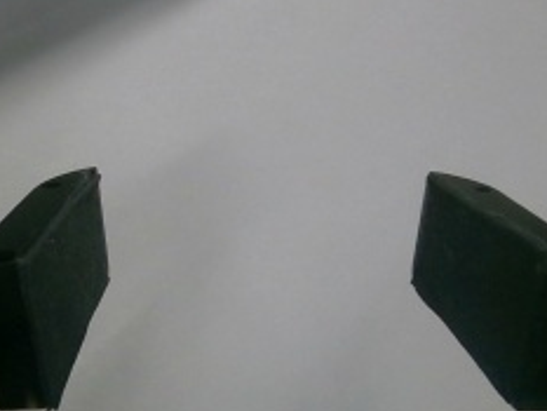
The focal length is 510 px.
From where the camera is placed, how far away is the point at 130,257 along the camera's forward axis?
167mm

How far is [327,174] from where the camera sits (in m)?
0.208

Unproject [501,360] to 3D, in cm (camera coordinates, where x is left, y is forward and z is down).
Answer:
(-3.7, 8.7, 2.6)

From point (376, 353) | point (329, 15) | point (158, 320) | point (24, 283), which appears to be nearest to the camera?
point (24, 283)

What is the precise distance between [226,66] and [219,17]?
0.026 metres

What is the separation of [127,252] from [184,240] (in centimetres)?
2.0

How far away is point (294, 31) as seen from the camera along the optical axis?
0.233m

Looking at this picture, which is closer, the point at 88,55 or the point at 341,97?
the point at 88,55

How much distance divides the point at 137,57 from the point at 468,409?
18.2cm

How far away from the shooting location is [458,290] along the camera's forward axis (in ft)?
0.321

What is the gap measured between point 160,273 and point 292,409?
6.2 cm

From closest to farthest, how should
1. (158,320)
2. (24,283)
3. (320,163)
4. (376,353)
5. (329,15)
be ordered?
(24,283), (158,320), (376,353), (320,163), (329,15)

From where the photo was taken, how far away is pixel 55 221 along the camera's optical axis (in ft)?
0.268

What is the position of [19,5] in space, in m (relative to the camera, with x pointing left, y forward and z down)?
(0.099, 0.191, -0.078)

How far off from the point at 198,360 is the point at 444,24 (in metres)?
0.209

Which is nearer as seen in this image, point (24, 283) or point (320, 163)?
point (24, 283)

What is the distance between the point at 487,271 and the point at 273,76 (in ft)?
0.490

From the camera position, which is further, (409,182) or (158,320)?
(409,182)

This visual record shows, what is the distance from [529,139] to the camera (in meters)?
0.255

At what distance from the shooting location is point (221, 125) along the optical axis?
0.658 feet

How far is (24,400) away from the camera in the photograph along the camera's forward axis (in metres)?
0.076

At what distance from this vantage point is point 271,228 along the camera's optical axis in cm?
19.0

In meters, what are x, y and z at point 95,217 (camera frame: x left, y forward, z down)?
(0.036, 0.100, 0.002)
